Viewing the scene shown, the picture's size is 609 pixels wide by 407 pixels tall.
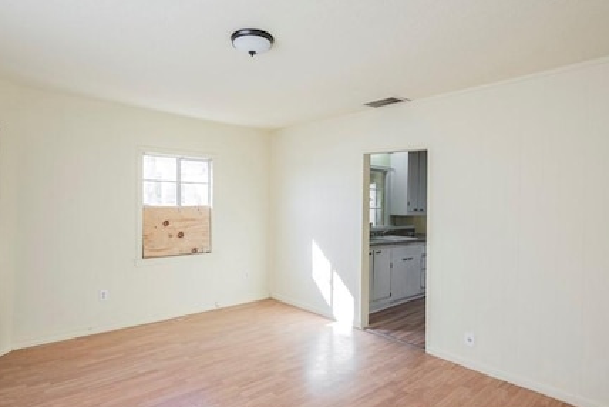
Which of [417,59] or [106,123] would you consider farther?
[106,123]

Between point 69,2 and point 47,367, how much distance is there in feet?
9.58

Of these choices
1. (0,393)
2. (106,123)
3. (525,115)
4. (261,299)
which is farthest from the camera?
(261,299)

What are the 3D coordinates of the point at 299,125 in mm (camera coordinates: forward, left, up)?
(5202, 101, 1083)

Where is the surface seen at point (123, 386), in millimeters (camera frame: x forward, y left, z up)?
(2802, 1455, -1457)

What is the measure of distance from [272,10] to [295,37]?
362 millimetres

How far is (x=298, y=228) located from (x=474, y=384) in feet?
9.20

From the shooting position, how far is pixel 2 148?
316cm

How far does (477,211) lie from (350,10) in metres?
2.22

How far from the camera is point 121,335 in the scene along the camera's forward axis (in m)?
3.87

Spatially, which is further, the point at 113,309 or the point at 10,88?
the point at 113,309

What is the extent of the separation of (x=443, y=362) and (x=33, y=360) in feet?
12.4

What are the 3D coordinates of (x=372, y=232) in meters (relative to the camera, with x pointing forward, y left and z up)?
(5.98, -1.03, -0.46)

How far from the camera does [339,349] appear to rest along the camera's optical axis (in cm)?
377

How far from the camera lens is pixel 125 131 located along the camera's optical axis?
4.08 m

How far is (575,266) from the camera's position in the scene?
2957 millimetres

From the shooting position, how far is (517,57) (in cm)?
280

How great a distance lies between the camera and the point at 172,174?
4.60 m

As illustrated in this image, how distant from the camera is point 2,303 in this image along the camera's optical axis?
3.19m

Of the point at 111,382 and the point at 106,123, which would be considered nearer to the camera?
the point at 111,382

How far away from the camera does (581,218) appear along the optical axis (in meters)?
2.93

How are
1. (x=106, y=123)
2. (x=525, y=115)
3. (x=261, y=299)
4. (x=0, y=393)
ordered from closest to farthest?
(x=0, y=393) < (x=525, y=115) < (x=106, y=123) < (x=261, y=299)

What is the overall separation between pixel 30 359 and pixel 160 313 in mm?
1443
